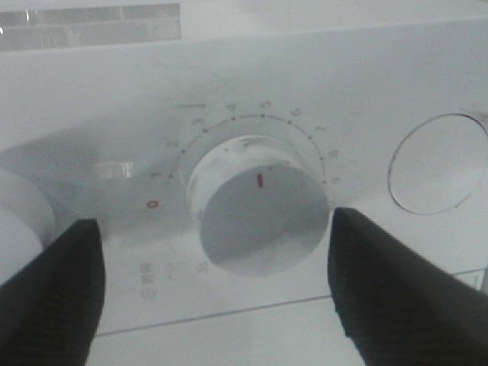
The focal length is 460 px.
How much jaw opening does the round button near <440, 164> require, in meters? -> Looks like 0.035 meters.
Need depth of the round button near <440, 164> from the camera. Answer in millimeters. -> It's about 145 millimeters away.
